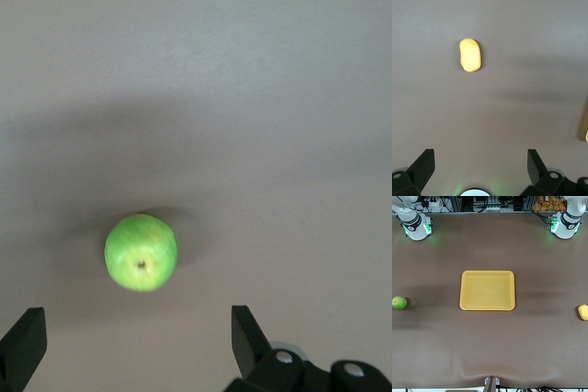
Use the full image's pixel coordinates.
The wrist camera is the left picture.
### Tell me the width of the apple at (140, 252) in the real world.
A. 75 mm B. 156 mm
A. 75 mm

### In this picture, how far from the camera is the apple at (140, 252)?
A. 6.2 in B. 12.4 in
B. 12.4 in

